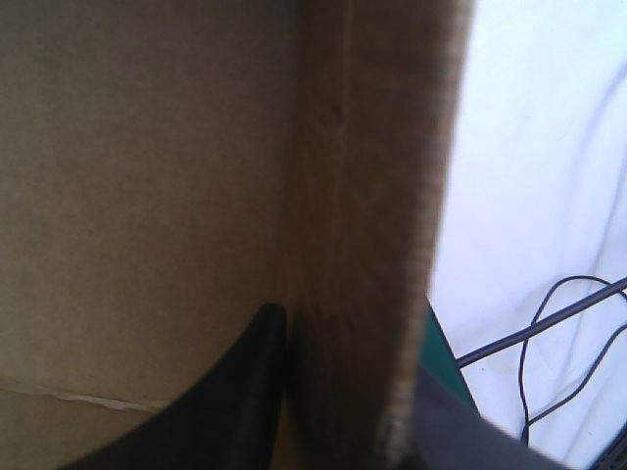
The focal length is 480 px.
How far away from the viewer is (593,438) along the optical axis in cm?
31.5

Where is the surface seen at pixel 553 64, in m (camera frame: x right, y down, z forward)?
(0.133, -0.082, 0.270)

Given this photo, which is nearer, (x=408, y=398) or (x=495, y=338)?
(x=408, y=398)

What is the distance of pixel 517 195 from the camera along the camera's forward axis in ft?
0.903

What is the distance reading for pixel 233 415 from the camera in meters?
0.072

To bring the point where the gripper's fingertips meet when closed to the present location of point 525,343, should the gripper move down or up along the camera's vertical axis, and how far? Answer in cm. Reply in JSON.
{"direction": "down", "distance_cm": 4.7}

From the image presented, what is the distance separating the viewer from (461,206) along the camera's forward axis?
0.886 ft

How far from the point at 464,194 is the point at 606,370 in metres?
0.157

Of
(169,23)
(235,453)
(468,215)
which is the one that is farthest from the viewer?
(468,215)

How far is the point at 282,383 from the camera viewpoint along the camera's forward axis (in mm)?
111

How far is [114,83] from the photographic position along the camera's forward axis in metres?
0.144

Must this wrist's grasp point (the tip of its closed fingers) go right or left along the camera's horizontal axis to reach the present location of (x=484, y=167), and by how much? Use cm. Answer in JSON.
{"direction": "right", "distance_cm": 9.4}

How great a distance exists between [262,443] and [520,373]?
0.854 ft

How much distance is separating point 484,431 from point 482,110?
225mm

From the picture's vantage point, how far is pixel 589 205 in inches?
11.20

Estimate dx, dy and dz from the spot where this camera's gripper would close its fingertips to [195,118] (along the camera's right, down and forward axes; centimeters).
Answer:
(-3.7, -6.1, 2.5)

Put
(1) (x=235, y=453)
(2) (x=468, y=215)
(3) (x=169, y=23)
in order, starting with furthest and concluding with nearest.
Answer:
(2) (x=468, y=215) → (3) (x=169, y=23) → (1) (x=235, y=453)

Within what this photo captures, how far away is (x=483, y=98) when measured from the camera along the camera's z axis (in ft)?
0.869

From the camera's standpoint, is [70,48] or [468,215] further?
[468,215]

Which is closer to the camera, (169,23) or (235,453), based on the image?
(235,453)

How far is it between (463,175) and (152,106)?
0.591 feet

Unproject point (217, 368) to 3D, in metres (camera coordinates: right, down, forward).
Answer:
(-0.017, 0.028, 0.087)

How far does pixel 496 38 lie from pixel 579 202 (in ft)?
0.348

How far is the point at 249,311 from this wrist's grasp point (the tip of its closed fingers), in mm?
50

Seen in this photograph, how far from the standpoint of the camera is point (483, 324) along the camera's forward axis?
282 millimetres

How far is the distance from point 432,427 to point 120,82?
0.125 metres

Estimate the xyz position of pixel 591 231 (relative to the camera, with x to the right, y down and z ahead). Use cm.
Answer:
(16.4, 1.1, 28.7)
